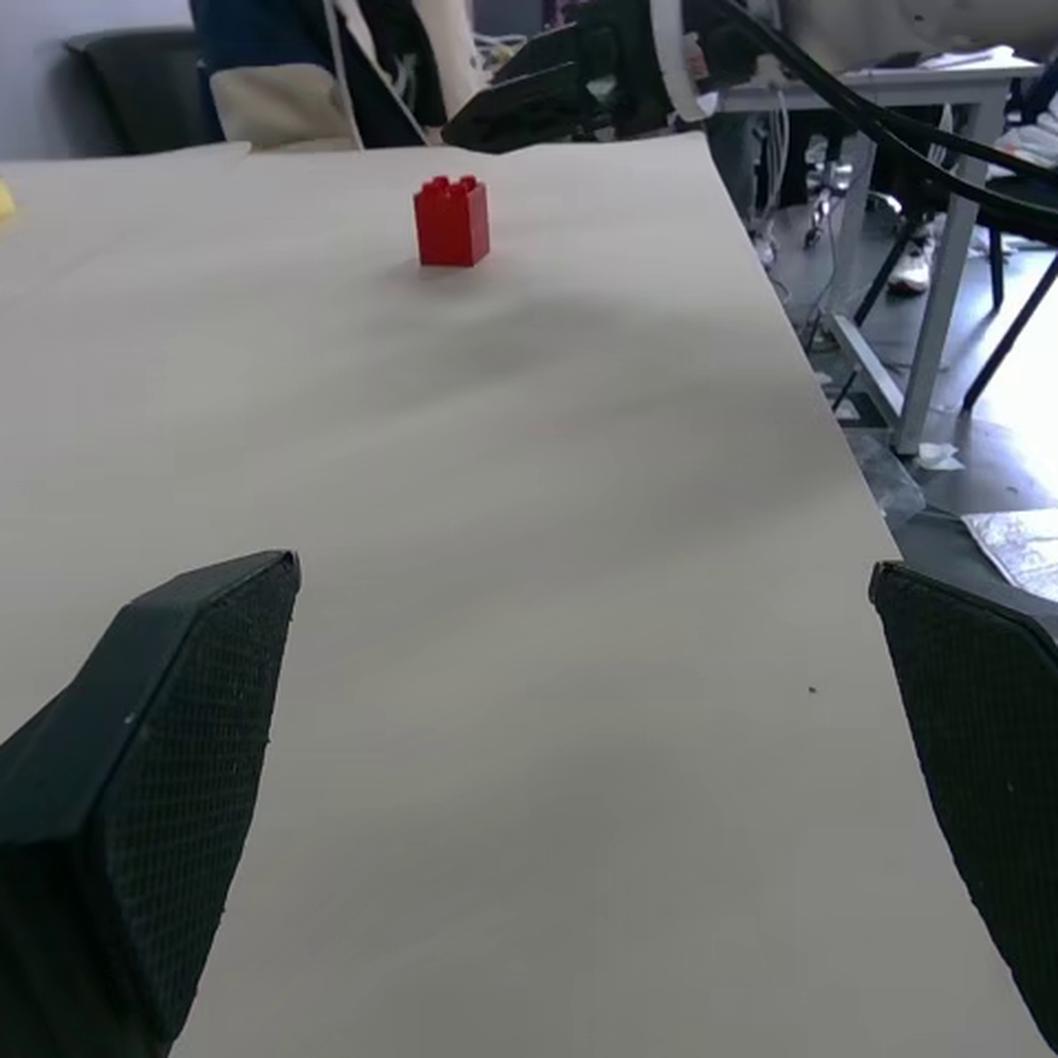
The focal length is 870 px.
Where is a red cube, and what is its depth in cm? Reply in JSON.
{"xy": [455, 221], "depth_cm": 46.1}
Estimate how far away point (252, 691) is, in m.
0.086
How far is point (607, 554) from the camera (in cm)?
24.3
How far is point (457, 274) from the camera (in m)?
0.462
